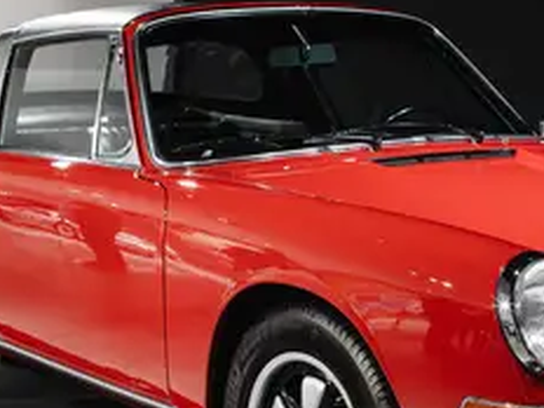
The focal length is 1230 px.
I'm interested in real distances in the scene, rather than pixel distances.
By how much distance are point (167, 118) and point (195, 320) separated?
618mm

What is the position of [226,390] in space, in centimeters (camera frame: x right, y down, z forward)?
(-10, 40, 268)

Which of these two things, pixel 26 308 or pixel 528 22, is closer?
pixel 26 308

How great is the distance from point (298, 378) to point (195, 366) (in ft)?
0.97

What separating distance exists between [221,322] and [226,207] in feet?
0.81

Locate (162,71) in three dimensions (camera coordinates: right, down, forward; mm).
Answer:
(-281, -345, 3297)

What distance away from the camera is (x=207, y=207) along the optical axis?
2.72 meters

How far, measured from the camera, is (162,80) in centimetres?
329

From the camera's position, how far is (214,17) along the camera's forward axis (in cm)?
329

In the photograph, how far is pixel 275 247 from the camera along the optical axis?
2.50 meters

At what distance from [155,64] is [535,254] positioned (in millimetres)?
1385

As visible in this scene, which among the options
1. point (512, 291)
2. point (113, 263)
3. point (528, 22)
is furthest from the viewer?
point (528, 22)

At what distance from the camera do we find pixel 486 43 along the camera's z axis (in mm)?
6025

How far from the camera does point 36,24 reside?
12.3 ft

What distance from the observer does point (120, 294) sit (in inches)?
117

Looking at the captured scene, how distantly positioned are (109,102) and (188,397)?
34.0 inches

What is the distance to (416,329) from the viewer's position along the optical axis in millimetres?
2184

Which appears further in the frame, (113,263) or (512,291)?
(113,263)

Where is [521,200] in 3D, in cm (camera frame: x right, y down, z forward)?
(54, -1, 263)

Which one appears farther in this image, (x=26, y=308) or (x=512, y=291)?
(x=26, y=308)

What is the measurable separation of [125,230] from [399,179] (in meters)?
0.67

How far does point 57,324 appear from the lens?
3233 mm

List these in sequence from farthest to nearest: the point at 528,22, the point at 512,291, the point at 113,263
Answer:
the point at 528,22, the point at 113,263, the point at 512,291
